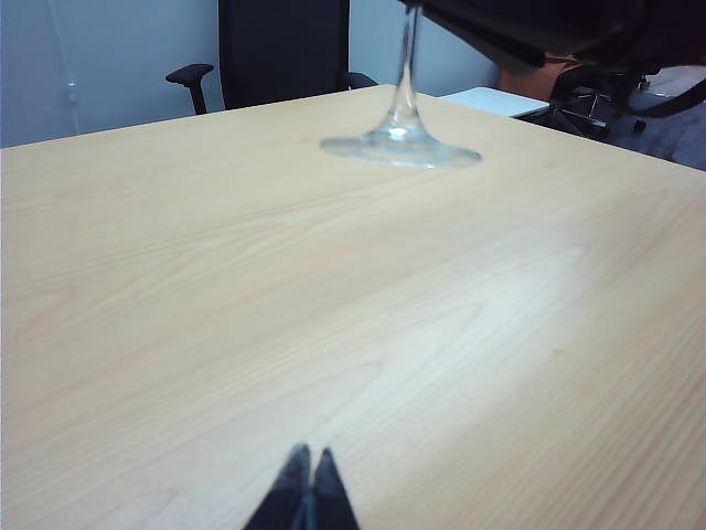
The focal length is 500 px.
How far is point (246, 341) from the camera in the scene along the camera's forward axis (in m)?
0.330

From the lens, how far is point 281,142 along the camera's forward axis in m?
0.661

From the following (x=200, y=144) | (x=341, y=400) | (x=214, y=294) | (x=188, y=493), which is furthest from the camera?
(x=200, y=144)

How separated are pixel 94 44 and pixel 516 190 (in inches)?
60.85

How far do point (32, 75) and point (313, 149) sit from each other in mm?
1323

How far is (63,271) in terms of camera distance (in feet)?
1.284

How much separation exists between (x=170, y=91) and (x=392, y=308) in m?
1.685

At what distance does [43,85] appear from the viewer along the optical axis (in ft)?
5.001

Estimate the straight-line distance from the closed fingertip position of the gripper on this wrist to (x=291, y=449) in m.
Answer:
0.177

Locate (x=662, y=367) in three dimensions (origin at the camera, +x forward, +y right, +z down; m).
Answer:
(0.322, 0.192, 0.064)

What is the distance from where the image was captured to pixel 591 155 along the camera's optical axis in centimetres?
66.5

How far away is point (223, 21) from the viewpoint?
1691 mm

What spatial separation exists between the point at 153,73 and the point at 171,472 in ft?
5.754

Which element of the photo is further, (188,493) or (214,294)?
(214,294)

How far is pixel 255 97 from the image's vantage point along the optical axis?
1741mm

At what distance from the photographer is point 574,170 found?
24.14 inches

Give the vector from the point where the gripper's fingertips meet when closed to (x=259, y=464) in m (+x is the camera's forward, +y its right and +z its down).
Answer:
(0.158, -0.042, 0.061)

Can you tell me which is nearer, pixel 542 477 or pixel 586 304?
pixel 542 477

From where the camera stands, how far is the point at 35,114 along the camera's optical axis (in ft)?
5.055

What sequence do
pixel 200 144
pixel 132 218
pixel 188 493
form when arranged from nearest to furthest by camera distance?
1. pixel 188 493
2. pixel 132 218
3. pixel 200 144

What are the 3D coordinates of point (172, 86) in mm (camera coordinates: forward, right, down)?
(1761, -664, -628)

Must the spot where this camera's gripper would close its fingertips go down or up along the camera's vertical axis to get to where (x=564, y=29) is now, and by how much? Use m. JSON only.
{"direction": "up", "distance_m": 0.137}

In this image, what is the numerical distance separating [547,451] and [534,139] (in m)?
0.546

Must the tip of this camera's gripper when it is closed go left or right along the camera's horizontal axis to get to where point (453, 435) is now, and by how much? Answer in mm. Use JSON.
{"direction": "right", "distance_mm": 59}

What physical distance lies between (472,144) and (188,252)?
16.85 inches

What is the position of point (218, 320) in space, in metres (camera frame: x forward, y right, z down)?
(0.347, -0.099, 0.038)
